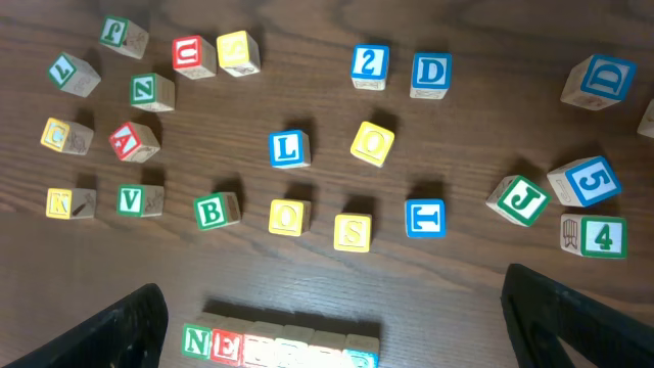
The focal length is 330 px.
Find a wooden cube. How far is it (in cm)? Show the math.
Location: (74, 76)
Edge pixels: (62, 90), (84, 62)
Span in pixels = sqrt((84 - 62)^2 + (90 - 62)^2) = 36 px
Physical span ≈ 3.8 cm
Depth = focal length * physical span / span in pixels = 330 * 3.8 / 36 = 34.8 cm
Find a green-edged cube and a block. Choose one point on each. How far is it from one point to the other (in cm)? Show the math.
Green-edged cube: pixel (518, 199), depth ≈ 25.7 cm
Block: pixel (598, 83), depth ≈ 24.8 cm
Gap in the image plane ≈ 10.5 cm
Depth gap = 25.7 - 24.8 = 0.9 cm
Total distance = sqrt(gap in the image plane^2 + depth gap^2) = sqrt(10.5^2 + 0.9^2) = 10.5 cm
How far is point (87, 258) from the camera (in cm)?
36.7
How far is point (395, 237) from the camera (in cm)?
30.3
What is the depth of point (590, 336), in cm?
6.4
